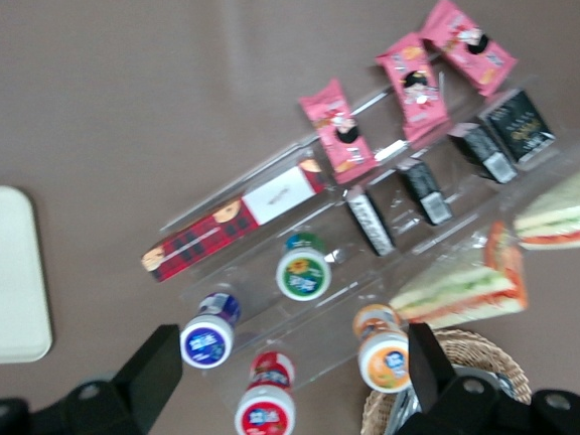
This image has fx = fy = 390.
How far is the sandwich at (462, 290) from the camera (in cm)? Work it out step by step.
True span ≈ 6.7 cm
Endpoints: (442, 257), (480, 318)
Span in pixels = √((480 − 442)² + (318 − 257)²) = 72 px
Depth = focal length × true span ÷ span in pixels = 390 × 6.7 ÷ 72 = 36.3 cm
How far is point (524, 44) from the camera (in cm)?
54.5
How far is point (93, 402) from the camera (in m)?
0.092
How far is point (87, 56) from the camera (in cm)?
52.7
